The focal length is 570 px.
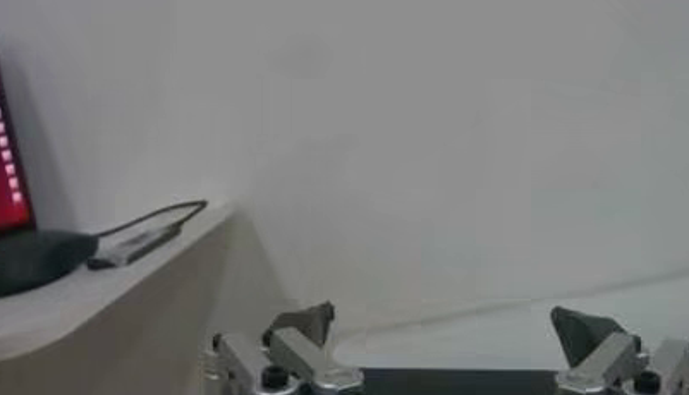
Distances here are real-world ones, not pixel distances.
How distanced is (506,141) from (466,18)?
0.457 ft

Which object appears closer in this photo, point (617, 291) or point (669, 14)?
point (669, 14)

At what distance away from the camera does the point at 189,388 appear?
773 millimetres

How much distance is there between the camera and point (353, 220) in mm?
665

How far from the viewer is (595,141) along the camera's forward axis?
58.4 cm

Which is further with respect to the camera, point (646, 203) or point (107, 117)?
point (107, 117)

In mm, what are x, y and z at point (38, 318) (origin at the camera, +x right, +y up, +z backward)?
(-195, -78, -397)

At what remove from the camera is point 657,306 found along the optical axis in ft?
1.809

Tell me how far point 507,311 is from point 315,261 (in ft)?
0.769

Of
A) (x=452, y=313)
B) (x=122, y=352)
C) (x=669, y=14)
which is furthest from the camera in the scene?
(x=122, y=352)

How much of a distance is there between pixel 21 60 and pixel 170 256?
0.337m

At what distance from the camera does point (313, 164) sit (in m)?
0.655

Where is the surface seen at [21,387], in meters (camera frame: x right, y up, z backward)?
(-0.421, -0.249, -0.817)

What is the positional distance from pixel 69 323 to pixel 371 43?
381mm

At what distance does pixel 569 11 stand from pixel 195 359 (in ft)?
2.027

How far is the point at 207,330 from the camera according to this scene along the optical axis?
747 millimetres

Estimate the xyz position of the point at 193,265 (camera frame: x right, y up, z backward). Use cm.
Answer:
(-18.0, -8.2, -72.2)

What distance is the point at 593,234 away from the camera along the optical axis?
24.11 inches

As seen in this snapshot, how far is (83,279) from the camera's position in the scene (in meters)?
0.472

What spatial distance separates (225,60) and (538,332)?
44.8cm

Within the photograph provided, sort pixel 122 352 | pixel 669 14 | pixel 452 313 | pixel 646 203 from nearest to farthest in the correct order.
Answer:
pixel 669 14
pixel 646 203
pixel 452 313
pixel 122 352

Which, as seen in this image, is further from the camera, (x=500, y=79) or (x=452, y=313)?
(x=452, y=313)

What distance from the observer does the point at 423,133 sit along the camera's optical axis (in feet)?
2.029
